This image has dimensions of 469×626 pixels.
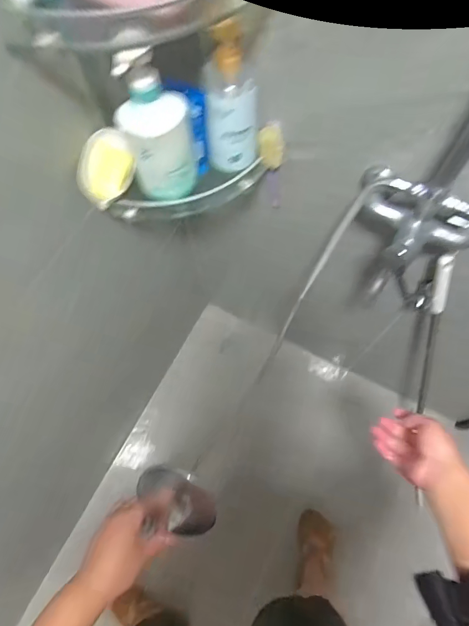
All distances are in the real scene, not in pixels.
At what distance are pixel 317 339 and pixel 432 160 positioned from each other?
1.05 metres

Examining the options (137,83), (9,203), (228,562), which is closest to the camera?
(137,83)

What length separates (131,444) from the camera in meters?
1.41

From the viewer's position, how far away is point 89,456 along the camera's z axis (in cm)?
123.6

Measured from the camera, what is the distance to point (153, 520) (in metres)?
0.50

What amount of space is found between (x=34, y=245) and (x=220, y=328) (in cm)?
100.8

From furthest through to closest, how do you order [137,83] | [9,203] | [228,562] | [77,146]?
[228,562] > [77,146] > [9,203] > [137,83]

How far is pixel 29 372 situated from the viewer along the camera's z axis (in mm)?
726

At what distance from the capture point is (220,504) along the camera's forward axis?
1.46 meters

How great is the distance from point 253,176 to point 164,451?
112.9cm

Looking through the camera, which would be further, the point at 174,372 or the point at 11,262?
the point at 174,372

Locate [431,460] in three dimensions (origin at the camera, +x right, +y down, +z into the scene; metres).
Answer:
(0.242, 0.182, 0.484)

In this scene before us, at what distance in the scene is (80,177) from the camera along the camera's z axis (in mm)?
618

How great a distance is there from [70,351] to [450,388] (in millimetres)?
1295

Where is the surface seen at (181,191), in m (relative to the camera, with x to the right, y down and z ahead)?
(-0.085, -0.193, 0.626)

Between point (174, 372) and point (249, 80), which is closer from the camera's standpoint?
point (249, 80)

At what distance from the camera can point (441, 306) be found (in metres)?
0.75

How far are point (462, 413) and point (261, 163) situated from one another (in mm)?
1185

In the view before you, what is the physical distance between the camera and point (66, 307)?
2.443ft

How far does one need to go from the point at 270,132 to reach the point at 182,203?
0.18 meters

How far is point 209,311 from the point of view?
157.8 cm

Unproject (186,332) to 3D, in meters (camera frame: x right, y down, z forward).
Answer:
(-0.188, 0.075, 1.543)

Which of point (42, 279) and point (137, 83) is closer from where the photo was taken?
point (137, 83)
